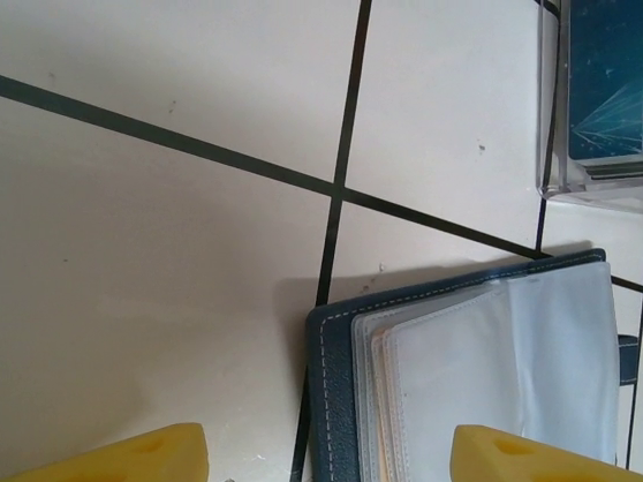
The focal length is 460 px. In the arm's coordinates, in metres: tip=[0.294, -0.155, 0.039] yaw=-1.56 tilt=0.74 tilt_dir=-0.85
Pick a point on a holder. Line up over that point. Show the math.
Holder: at (619, 104)
Where the gripper would land: (261, 409)
Offset right in the image ≈ 0.134 m
Offset up in the image ≈ 0.100 m
Image right, in the arm's axes = (cos(yaw), sin(yaw)) = (cos(-1.56), sin(-1.56)) = (0.011, -1.000)
Image up, in the arm's axes = (-sin(yaw), cos(yaw)) = (1.000, 0.011)
Move = offset right * image right + offset up * image up = 0.134 * (0.011, -1.000) + 0.100 * (1.000, 0.011) = (0.101, -0.133) m
Goal = tip + move = (0.294, -0.155) + (0.101, -0.133) = (0.395, -0.288) m
Distance to move = sqrt(0.101^2 + (-0.133)^2) = 0.167 m
Lined up to begin with (within 0.02 m)? 0.167 >= 0.02, so no
